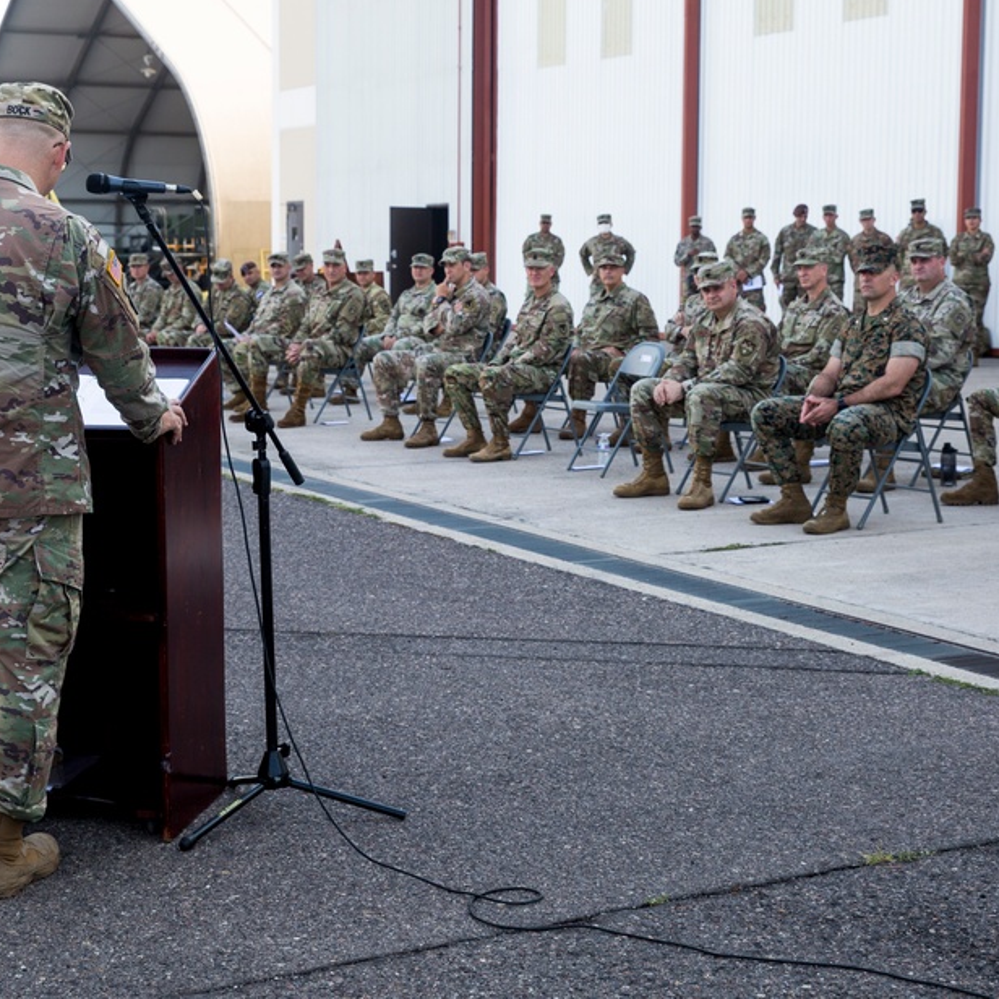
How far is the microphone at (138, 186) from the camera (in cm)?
408.6
